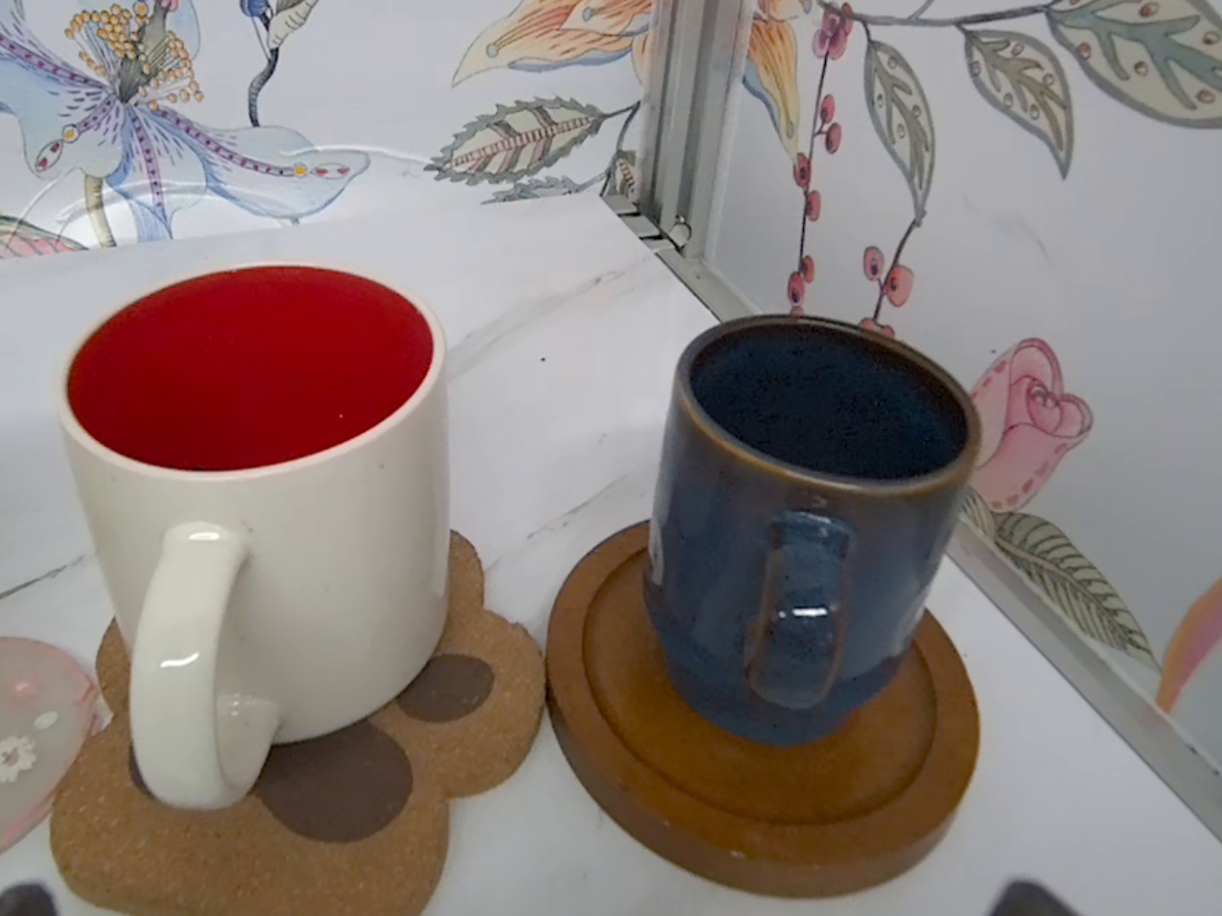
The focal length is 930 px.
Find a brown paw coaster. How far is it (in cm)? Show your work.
Position in the image: (269, 843)
Endpoints: (51, 844), (544, 711)
Size in the image = √((544 - 51)² + (844 - 711)²) = 511 px
Physical size ≈ 11.4 cm
Distance from the camera = focal length × physical size / size in the image = 930 × 11.4 / 511 = 20.7 cm
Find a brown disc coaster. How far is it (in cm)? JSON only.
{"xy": [757, 799], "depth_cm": 21.2}
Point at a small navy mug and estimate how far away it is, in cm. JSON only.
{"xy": [801, 543], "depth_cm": 17.5}
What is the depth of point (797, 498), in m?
0.177
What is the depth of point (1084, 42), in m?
0.302
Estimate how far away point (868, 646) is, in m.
0.195
